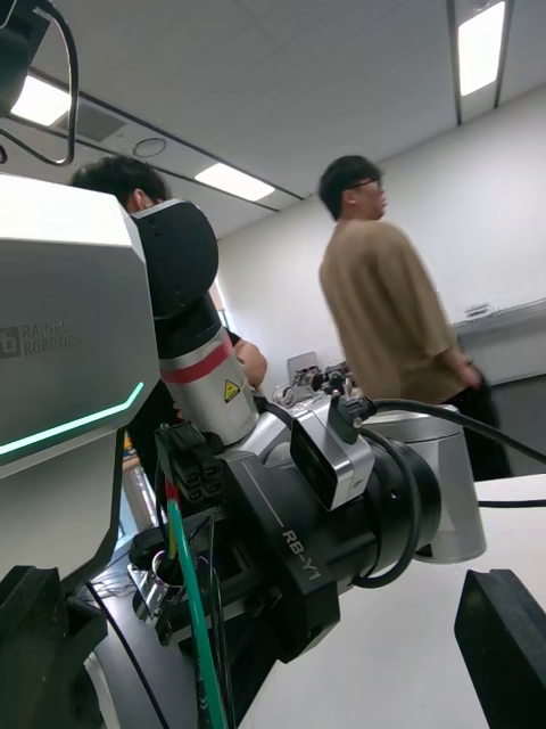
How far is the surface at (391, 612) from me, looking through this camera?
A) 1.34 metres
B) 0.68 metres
B

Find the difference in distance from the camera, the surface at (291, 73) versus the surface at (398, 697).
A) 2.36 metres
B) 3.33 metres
A

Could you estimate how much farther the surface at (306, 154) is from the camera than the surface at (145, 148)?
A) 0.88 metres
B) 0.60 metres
A

